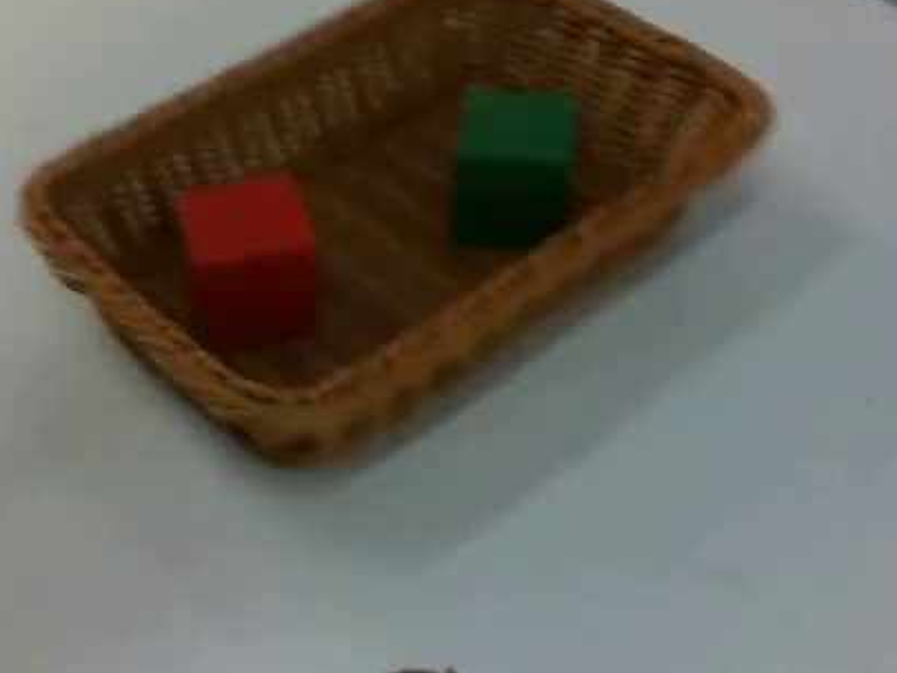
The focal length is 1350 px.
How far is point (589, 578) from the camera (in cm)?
49.9
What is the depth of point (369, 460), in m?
0.54
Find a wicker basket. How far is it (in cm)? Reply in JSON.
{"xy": [347, 105], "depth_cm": 65.2}
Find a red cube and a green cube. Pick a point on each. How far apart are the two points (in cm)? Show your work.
Red cube: at (249, 234), depth ≈ 54.1 cm
Green cube: at (520, 134), depth ≈ 57.8 cm
Gap in the image plane ≈ 12.3 cm
Depth gap = 57.8 - 54.1 = 3.7 cm
Total distance = √(gap in the image plane² + depth gap²) = √(12.3² + 3.7²) = 12.8 cm
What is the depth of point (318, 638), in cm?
48.6
